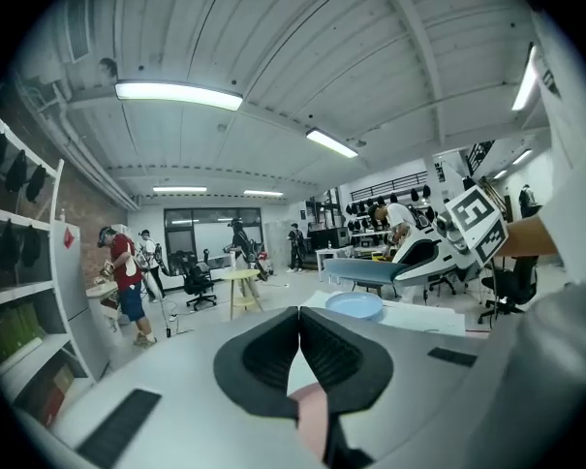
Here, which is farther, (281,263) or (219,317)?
(281,263)

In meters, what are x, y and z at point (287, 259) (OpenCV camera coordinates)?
(-0.231, 0.981, 5.740)

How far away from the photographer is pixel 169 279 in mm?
3709

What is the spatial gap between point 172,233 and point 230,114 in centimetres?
422.3

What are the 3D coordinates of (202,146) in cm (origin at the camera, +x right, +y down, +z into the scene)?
(-161.9, -156.4, 216.7)

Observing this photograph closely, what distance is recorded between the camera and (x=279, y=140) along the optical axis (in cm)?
239.2

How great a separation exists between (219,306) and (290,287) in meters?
1.626

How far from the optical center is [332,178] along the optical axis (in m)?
4.542

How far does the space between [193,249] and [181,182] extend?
2.236 m

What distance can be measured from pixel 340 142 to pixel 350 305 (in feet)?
7.821

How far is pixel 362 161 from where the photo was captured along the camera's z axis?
338.6 centimetres

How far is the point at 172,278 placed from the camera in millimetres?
3793

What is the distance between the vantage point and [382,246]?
3.130 metres

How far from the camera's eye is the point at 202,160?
2576mm

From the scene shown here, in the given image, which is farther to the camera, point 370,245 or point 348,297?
point 370,245

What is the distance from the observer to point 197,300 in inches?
101.26

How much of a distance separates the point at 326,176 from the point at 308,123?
8.127 feet

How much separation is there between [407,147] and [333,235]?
2839 mm

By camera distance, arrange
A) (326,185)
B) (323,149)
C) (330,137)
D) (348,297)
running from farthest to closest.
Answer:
(326,185) → (323,149) → (330,137) → (348,297)

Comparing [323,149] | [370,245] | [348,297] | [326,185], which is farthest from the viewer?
[326,185]

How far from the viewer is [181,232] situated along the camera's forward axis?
4223mm

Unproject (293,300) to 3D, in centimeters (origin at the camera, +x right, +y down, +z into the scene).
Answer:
(-0.5, 125.0, 261.8)

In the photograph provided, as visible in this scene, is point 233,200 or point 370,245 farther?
point 233,200
